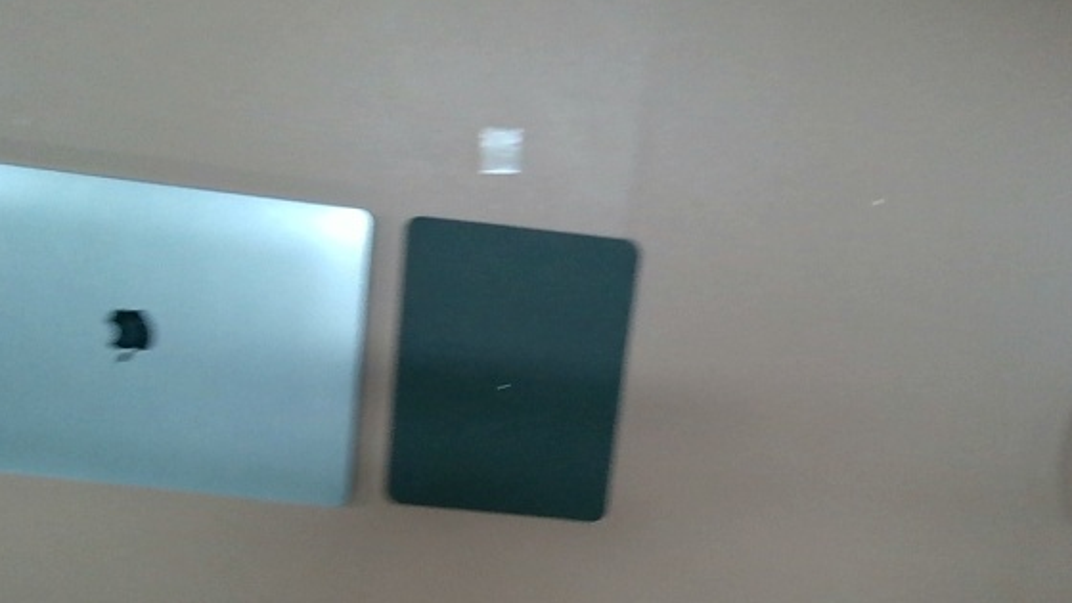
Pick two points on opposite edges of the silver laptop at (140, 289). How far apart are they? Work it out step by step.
Actual size ≈ 20.8 cm
Edges: (121, 482), (151, 185)
Size in pixels = √((151 − 121)² + (482 − 185)²) = 299 px
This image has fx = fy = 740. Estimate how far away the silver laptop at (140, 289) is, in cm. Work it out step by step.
Depth = focal length × actual size / size in pixels = 740 × 20.8 / 299 = 51.5 cm
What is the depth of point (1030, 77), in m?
0.51
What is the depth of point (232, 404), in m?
0.51
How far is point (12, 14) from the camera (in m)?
0.47
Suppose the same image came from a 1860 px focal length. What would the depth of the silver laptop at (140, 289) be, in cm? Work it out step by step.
Depth = focal length × actual size / size in pixels = 1860 × 20.8 / 299 = 129.4 cm
